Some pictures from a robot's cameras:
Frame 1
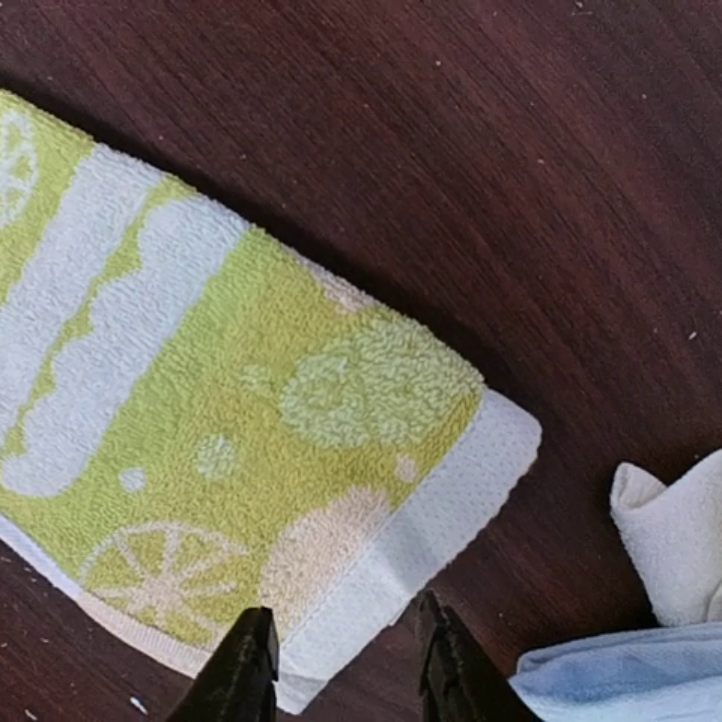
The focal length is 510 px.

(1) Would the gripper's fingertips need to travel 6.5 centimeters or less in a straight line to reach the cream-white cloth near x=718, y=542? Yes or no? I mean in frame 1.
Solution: no
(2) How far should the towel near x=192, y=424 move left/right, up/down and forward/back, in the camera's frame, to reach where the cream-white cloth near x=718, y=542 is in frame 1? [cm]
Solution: right: 15.2 centimeters, down: 4.0 centimeters, back: 0.5 centimeters
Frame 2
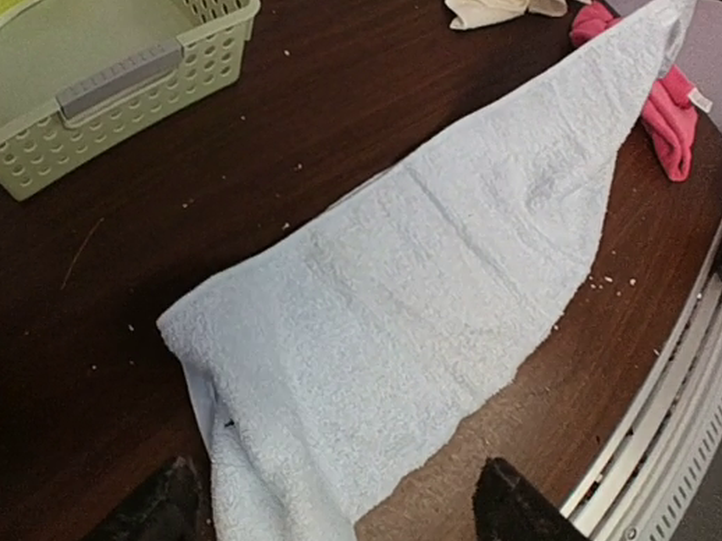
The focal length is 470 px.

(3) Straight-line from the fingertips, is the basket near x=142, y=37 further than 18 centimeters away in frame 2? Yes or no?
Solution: yes
